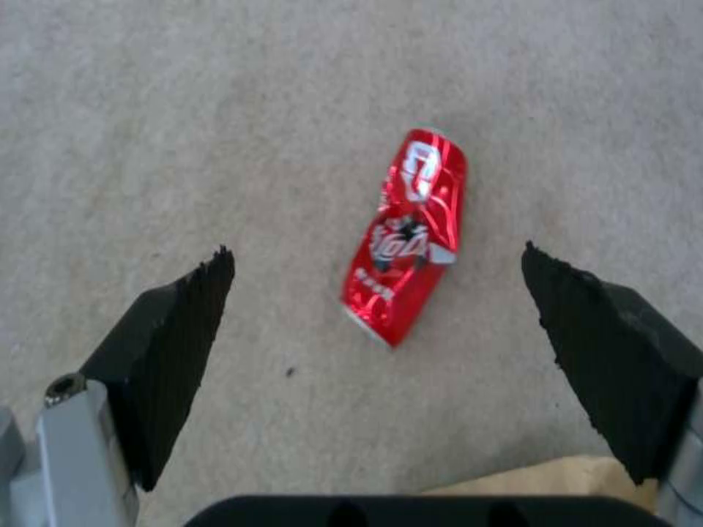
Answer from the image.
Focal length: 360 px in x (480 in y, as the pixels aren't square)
Can you tell whether the red can at [408, 246] is broader than 3cm? yes
